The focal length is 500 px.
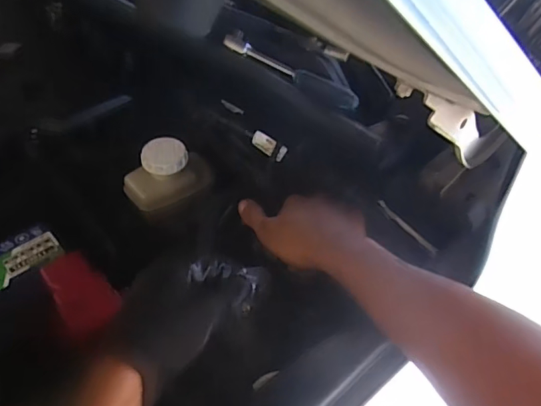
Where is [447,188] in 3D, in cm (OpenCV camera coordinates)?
(19.1, -1.6, 54.0)

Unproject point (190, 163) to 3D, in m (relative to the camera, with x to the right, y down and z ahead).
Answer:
(-0.107, -0.053, 0.666)

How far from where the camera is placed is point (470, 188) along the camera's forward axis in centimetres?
52.4

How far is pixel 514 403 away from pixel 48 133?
0.651 metres

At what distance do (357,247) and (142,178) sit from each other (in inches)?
12.99

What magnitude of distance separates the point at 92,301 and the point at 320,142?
1.022ft

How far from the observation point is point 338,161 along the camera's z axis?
585 millimetres

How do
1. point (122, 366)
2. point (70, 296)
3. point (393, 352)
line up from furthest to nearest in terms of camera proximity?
point (70, 296)
point (393, 352)
point (122, 366)

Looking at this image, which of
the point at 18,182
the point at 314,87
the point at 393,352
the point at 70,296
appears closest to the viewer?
the point at 393,352

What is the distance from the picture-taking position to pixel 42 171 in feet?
2.220

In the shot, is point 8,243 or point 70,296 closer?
point 70,296

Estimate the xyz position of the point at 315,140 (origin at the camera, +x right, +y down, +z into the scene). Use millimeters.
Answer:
(54, -76, 602)

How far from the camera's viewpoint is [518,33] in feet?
4.947

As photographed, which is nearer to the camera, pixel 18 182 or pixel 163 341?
pixel 163 341

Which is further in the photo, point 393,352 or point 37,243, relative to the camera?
point 37,243

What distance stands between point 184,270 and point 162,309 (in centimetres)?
4.1

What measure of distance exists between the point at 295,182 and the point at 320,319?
0.208 metres

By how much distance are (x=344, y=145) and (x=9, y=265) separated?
0.413 meters

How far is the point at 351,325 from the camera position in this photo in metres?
0.463

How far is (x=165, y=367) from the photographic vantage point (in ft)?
1.142

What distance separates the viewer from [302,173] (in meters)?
0.626

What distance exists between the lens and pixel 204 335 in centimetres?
38.0

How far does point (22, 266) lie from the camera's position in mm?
585
